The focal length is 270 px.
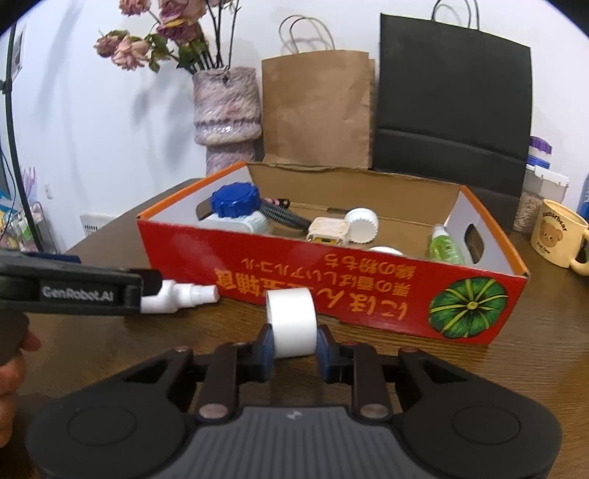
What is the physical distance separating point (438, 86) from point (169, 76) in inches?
24.31

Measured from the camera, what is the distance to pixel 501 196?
335 mm

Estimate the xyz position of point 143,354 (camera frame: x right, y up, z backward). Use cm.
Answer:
(-11.9, -6.9, -18.2)

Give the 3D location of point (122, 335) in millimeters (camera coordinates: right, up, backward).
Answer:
(-151, -60, -197)

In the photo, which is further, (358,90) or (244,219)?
(358,90)

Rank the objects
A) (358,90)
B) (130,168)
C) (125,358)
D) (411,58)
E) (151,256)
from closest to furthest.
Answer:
(125,358)
(151,256)
(411,58)
(358,90)
(130,168)

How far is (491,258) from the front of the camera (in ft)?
0.651

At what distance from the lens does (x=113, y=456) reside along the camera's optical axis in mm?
34

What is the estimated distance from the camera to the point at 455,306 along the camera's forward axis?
0.549 feet

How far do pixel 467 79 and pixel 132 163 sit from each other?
2.878 feet

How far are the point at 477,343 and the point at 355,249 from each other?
13.2 cm

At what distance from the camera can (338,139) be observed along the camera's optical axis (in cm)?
42.8

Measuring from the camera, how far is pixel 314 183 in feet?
1.280

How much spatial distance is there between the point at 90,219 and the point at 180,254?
1.059m

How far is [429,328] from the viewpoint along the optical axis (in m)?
0.185

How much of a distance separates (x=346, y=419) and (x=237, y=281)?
0.584ft

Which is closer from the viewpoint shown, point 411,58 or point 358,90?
point 411,58

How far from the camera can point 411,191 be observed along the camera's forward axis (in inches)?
13.65

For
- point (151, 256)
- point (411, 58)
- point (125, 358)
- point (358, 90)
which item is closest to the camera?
point (125, 358)

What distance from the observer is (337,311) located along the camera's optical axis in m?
0.205

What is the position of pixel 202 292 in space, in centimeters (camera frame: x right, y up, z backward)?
(-7.8, -2.2, -21.7)

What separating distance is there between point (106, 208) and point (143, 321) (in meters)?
0.914

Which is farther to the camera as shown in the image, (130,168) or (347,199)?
(130,168)
